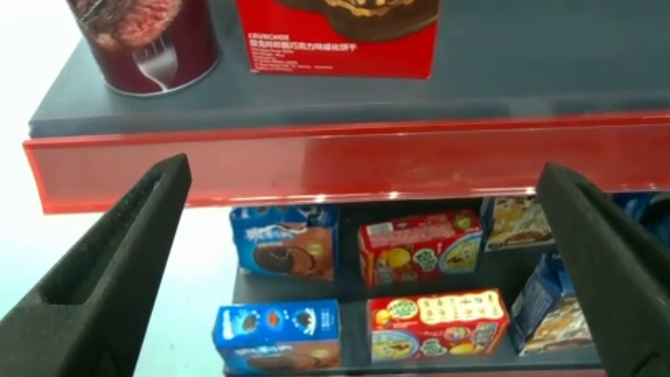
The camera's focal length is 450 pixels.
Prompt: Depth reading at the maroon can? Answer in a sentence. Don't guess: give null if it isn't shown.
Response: From the look of it, the maroon can is 201 millimeters from the camera.

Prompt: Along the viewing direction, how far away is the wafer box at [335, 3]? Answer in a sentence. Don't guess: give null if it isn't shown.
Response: The depth at the wafer box at [335, 3] is 206 millimeters.

